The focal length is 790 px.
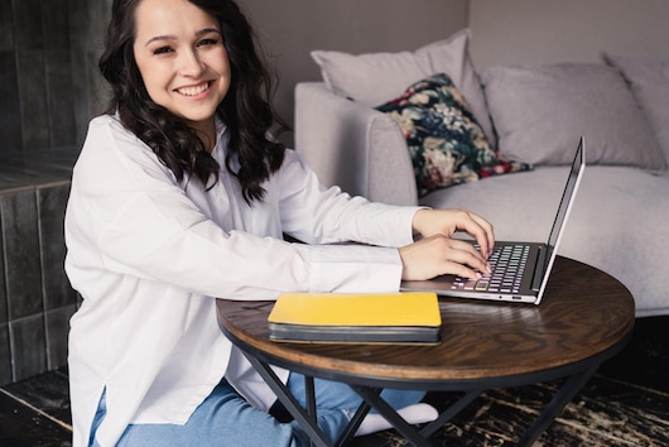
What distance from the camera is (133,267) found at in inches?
52.2

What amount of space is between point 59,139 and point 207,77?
1518 millimetres

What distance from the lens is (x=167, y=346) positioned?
56.5 inches

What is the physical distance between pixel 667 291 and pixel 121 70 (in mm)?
1608

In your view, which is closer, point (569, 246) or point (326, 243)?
point (326, 243)

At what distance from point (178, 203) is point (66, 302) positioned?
3.47ft

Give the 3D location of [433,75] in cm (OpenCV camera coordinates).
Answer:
(35, -52, 277)

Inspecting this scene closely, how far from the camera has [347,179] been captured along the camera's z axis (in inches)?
95.7

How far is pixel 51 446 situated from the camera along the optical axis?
1781 mm

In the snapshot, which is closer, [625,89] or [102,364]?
[102,364]

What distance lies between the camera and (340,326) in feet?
3.59

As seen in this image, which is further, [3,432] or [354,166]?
[354,166]

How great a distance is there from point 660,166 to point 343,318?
7.31 feet

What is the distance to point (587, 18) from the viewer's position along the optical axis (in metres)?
4.12

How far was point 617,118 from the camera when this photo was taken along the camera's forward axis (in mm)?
2899

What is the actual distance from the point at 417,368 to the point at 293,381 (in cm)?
75

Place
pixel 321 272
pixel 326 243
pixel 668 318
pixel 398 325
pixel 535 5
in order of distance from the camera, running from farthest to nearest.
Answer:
pixel 535 5 > pixel 668 318 > pixel 326 243 > pixel 321 272 > pixel 398 325

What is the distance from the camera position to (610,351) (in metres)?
1.13

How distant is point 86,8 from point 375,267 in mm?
1788

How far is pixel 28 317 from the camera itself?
2131mm

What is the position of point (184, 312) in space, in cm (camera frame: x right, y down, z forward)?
(-27, 16, 144)

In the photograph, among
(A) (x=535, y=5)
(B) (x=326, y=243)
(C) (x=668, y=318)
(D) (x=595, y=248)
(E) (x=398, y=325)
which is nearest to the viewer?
(E) (x=398, y=325)

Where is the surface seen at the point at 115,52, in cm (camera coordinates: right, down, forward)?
(-41, -32, 145)
